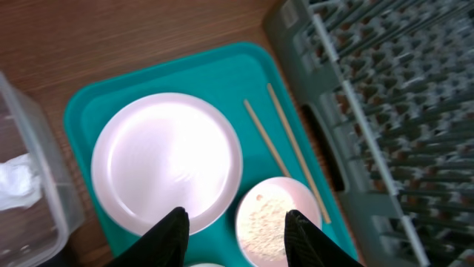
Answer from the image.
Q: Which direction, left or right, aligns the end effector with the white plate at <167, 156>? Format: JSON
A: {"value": "left"}
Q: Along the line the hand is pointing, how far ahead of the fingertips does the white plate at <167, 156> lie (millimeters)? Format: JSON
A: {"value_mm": 208}
